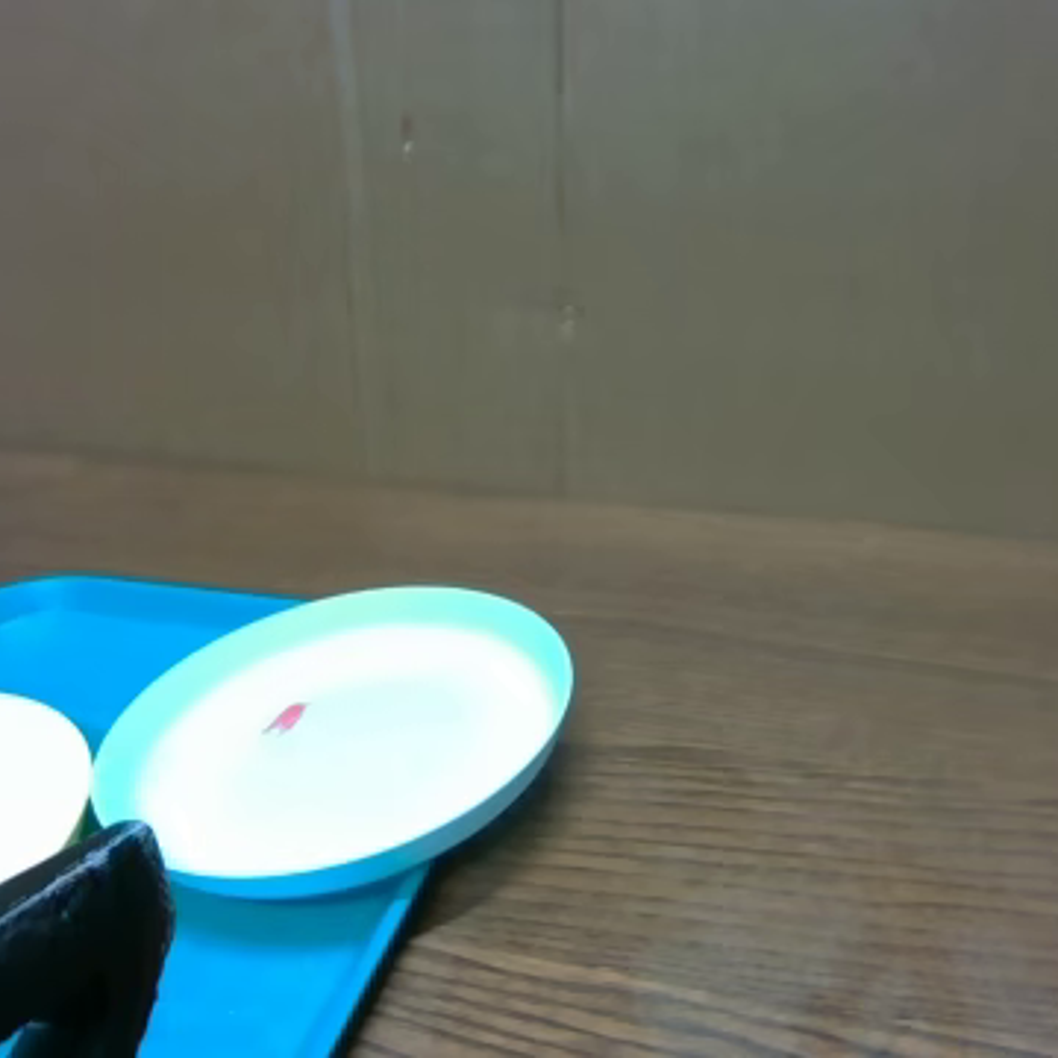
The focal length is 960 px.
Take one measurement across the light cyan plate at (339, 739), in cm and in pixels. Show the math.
Actual size ≈ 18.0 cm
Opposite edges: (101, 822), (570, 666)
Size in the image = √((570 − 101)² + (822 − 666)²) = 494 px
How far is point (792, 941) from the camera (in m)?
0.317
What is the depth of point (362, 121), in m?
0.592
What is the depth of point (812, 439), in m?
0.606
